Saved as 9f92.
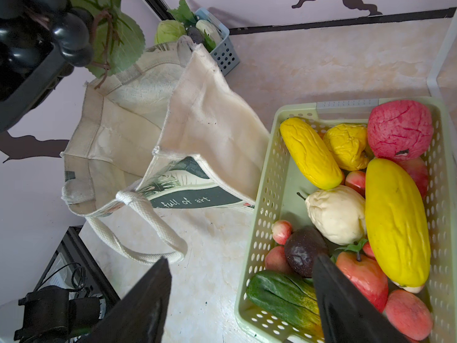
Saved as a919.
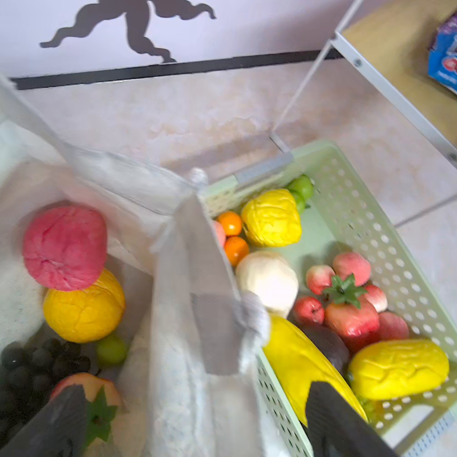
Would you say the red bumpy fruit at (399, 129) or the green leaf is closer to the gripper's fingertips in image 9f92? green leaf
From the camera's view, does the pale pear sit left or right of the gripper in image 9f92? right
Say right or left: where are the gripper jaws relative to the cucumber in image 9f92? left
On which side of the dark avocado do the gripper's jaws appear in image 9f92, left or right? left
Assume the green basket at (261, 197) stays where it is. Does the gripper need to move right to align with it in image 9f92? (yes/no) yes
